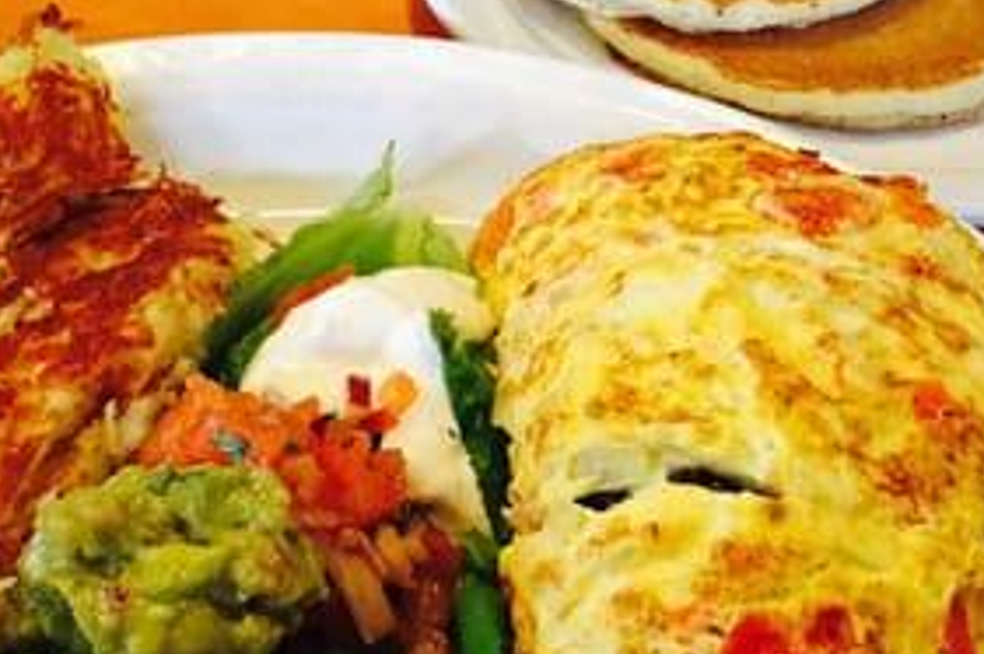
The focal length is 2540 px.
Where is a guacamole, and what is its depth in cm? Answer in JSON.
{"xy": [169, 578], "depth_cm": 43.9}
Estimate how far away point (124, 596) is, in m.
0.439
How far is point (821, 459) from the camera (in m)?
0.428
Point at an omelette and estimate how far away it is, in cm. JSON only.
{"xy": [772, 543], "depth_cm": 41.9}
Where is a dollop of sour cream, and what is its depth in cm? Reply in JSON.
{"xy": [376, 354], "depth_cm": 49.9}
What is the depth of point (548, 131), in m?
0.569
